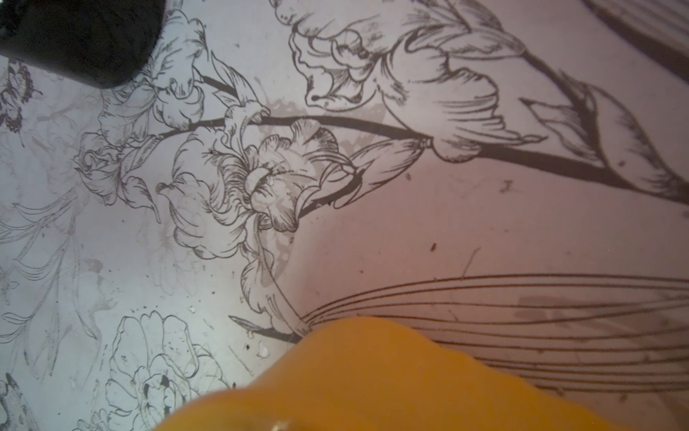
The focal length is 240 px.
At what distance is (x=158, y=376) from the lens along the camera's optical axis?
145 millimetres

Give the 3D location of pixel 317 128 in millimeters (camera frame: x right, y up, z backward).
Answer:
(-9, 34, -106)

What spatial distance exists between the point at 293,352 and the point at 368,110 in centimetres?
9.3

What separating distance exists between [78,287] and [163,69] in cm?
15.7

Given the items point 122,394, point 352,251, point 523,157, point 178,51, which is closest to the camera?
point 523,157

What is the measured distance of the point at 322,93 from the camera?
10.5cm

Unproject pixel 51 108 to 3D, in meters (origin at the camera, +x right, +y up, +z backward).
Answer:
(-0.213, 0.071, -0.179)

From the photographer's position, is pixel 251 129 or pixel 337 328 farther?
pixel 251 129

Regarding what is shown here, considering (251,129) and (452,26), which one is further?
(251,129)

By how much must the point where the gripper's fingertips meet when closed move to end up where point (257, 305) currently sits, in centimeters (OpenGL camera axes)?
(-4.1, 0.7, -2.4)

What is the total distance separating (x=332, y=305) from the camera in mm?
105

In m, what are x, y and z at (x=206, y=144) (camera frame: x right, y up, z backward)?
(-0.070, 0.033, -0.128)

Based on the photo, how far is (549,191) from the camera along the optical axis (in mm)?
78

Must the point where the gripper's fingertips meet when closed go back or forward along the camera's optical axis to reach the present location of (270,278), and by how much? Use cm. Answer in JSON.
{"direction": "forward", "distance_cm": 2.1}

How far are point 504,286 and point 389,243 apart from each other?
0.041 m

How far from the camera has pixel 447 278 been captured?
0.089 m

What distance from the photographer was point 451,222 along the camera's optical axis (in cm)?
8.9

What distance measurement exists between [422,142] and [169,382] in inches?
7.21

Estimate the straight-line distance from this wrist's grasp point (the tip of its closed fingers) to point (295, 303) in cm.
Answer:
2.9

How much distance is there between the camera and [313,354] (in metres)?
0.084

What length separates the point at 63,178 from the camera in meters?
0.176

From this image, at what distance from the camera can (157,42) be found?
0.456 feet

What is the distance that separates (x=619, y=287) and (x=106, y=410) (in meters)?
0.279

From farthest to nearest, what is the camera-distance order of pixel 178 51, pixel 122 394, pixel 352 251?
pixel 122 394, pixel 178 51, pixel 352 251

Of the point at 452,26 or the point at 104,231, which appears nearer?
the point at 452,26

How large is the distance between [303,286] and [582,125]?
0.114 meters

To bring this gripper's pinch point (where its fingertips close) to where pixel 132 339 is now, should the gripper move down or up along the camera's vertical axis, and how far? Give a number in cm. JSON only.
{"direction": "down", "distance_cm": 2.5}
